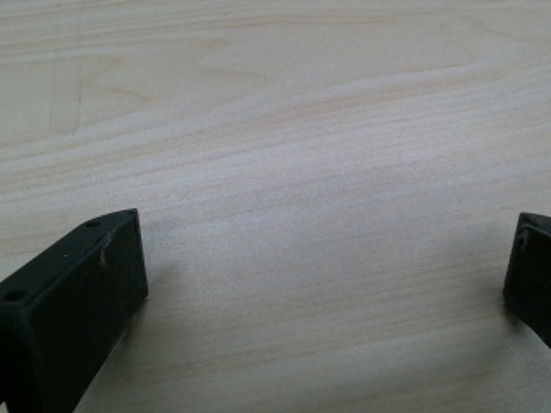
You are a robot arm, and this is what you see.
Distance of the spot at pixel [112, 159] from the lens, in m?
~0.118 m
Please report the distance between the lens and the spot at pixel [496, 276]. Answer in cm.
~9.6 cm
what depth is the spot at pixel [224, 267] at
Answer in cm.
~10.0 cm
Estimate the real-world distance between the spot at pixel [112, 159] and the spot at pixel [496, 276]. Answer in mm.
~116 mm
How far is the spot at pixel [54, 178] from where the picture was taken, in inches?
~4.6 in
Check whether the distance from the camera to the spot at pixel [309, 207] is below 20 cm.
yep
